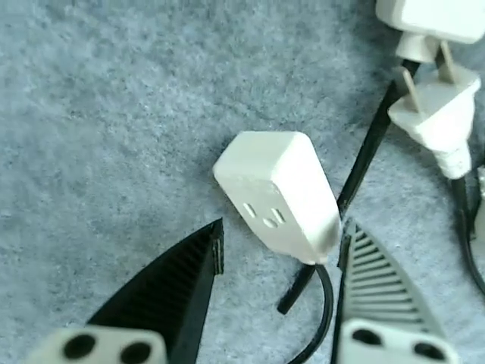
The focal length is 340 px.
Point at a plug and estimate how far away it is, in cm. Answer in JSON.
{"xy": [270, 174], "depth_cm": 10.0}
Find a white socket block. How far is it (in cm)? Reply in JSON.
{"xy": [455, 20], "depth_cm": 9.0}
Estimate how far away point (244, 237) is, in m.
0.152
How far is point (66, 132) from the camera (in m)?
0.127
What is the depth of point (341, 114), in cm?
12.1
